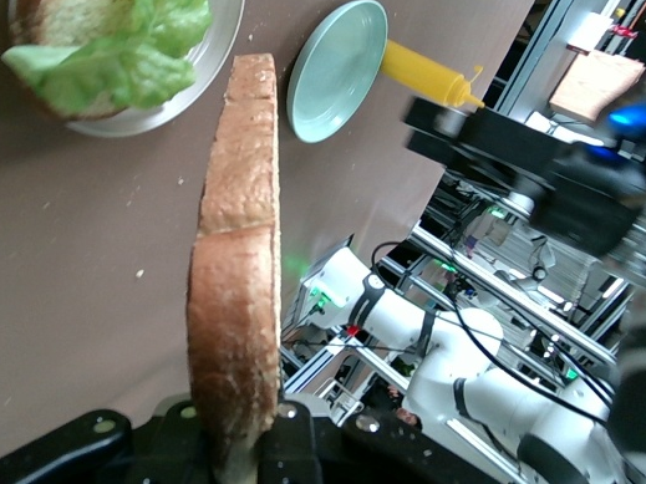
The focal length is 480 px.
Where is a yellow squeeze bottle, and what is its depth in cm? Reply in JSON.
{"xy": [417, 72], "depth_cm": 70.2}
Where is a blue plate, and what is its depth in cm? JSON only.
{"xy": [337, 66], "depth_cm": 66.8}
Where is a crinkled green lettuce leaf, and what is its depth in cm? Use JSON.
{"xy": [138, 66], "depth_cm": 34.6}
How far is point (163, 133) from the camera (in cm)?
48.0
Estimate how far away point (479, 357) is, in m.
0.983
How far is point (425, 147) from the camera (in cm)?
39.2
